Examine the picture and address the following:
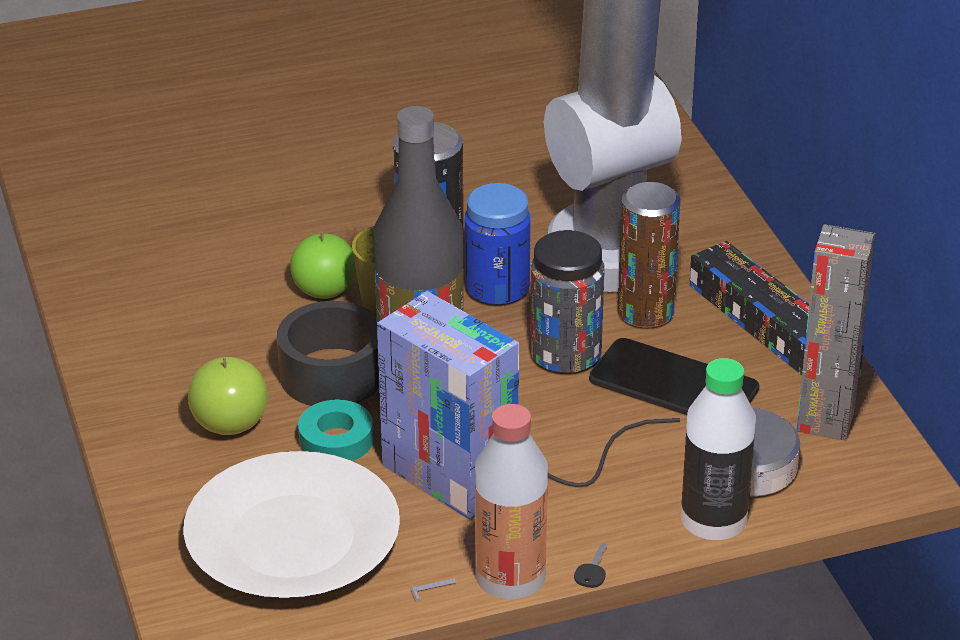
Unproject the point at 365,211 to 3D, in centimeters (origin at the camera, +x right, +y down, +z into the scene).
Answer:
(-11.4, -10.8, 238.1)

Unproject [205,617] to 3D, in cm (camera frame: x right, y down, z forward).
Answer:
(-22.1, 24.0, 193.0)

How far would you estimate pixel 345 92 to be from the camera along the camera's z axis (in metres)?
2.56

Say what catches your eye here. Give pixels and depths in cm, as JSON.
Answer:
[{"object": "bottle", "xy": [718, 455], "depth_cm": 194.3}]

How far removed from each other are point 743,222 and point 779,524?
44.0 centimetres

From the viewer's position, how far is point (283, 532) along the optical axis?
6.573ft

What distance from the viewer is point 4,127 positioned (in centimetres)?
250.4

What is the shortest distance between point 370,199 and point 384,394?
41.8 cm

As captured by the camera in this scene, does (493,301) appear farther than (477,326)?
Yes

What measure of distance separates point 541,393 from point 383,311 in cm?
18.3

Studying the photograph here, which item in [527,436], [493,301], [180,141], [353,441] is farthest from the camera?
[180,141]

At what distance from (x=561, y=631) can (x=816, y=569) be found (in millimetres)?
331

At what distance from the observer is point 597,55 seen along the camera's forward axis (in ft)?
7.02

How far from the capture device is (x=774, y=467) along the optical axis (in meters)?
2.02

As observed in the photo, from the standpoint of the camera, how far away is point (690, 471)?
1971 mm

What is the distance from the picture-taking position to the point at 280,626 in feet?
6.30

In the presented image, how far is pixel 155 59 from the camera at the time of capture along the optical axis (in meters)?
2.61

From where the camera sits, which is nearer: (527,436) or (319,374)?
(527,436)
